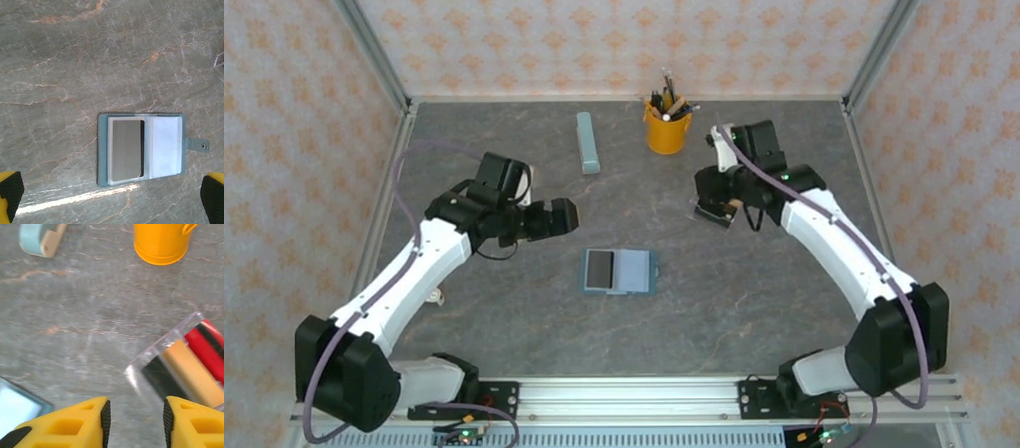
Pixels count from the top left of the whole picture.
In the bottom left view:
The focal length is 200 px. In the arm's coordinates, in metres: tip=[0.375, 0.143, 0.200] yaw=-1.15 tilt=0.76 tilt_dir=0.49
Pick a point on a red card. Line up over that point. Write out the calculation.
Red card: pixel (220, 355)
Where the gripper would land: (145, 396)
Error right in the picture ≈ 0.087 m
Error up in the picture ≈ 0.045 m
Picture right, in the arm's axes = (cos(yaw), sin(yaw)) = (cos(-1.15), sin(-1.15)) = (0.408, -0.913)
Picture up, in the arm's axes = (-sin(yaw), cos(yaw)) = (0.913, 0.408)
Move = error right * picture right + error up * picture up = 0.087 * (0.408, -0.913) + 0.045 * (0.913, 0.408) = (0.077, -0.061) m
Target = tip + move = (0.375, 0.143) + (0.077, -0.061) = (0.452, 0.082) m
Distance to move = sqrt(0.077^2 + (-0.061)^2) = 0.098 m
Lined up before moving (within 0.02 m)? 0.098 >= 0.02, so no
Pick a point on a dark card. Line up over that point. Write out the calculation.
Dark card: pixel (162, 380)
Where the gripper would land: (145, 396)
Error right in the picture ≈ 0.022 m
Error up in the picture ≈ 0.019 m
Picture right, in the arm's axes = (cos(yaw), sin(yaw)) = (cos(-1.15), sin(-1.15)) = (0.408, -0.913)
Picture up, in the arm's axes = (-sin(yaw), cos(yaw)) = (0.913, 0.408)
Move = error right * picture right + error up * picture up = 0.022 * (0.408, -0.913) + 0.019 * (0.913, 0.408) = (0.026, -0.012) m
Target = tip + move = (0.375, 0.143) + (0.026, -0.012) = (0.401, 0.131) m
Distance to move = sqrt(0.026^2 + (-0.012)^2) = 0.029 m
Lined up before moving (within 0.02 m)? 0.029 >= 0.02, so no
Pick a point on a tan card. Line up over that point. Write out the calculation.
Tan card: pixel (195, 373)
Where the gripper would land: (145, 396)
Error right in the picture ≈ 0.058 m
Error up in the picture ≈ 0.027 m
Picture right, in the arm's axes = (cos(yaw), sin(yaw)) = (cos(-1.15), sin(-1.15)) = (0.408, -0.913)
Picture up, in the arm's axes = (-sin(yaw), cos(yaw)) = (0.913, 0.408)
Move = error right * picture right + error up * picture up = 0.058 * (0.408, -0.913) + 0.027 * (0.913, 0.408) = (0.048, -0.042) m
Target = tip + move = (0.375, 0.143) + (0.048, -0.042) = (0.423, 0.101) m
Distance to move = sqrt(0.048^2 + (-0.042)^2) = 0.064 m
Lined up before moving (within 0.02 m)? 0.064 >= 0.02, so no
